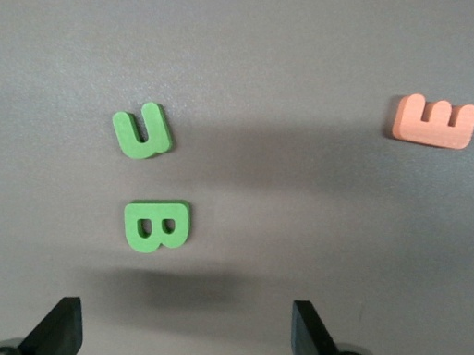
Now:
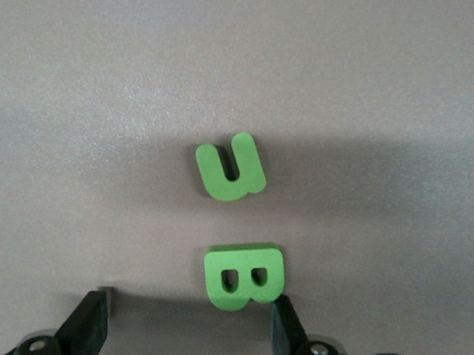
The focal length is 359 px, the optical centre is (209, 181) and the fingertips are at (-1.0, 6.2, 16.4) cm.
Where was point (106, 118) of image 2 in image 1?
[42, 89]
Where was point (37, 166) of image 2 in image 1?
out of view
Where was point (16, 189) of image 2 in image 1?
out of view
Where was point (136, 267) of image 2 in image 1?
[69, 215]
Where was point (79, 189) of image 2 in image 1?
[21, 150]
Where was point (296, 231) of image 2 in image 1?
[199, 189]
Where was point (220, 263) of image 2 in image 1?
[136, 213]
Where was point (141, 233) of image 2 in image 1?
[72, 186]
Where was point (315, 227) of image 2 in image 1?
[215, 186]
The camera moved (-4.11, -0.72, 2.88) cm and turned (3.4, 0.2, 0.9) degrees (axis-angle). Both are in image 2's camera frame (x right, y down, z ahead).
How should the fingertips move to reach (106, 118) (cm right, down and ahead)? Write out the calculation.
Match in image 1: (42, 89)
Lens distortion: small
With the camera's turn undone = (42, 89) rotated by (-3.4, -0.2, -0.9) degrees = (41, 114)
Parallax in x = 41 - 106 = -65 px
Pixels from centre = 41 - 209 = -168 px
Depth = (focal length * move right - pixels from centre * move ahead) / parallax = (359 * (-4.11) - (-168) * 2.88) / (-65) = (-1475.49 - (-483.84)) / (-65) = -991.65 / (-65) = 15.3 cm
Right of the camera = (x - centre x) * depth / focal length = (106 - 209) * 15.3 / 359 = -4.4 cm
Down from the camera = (y - centre y) * depth / focal length = (118 - 181) * 15.3 / 359 = -2.7 cm
From the fingertips = (right, down, depth) - fingertips = (-4.4, -2.7, 15.3) - (-1.0, 6.2, 16.4) = (-3.4, -8.9, -1.1) cm
Between the fingers? no
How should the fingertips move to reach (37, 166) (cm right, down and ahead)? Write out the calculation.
Match in image 1: out of view, so can't triangulate
Depth by eye: about 15.2 cm
Right of the camera = (x - centre x) * depth / focal length = (37 - 209) * 15.2 / 359 = -7.3 cm
Down from the camera = (y - centre y) * depth / focal length = (166 - 181) * 15.2 / 359 = -0.6 cm
From the fingertips = (right, down, depth) - fingertips = (-7.3, -0.6, 15.2) - (-1.0, 6.2, 16.4) = (-6.3, -6.8, -1.2) cm
Between the fingers? no
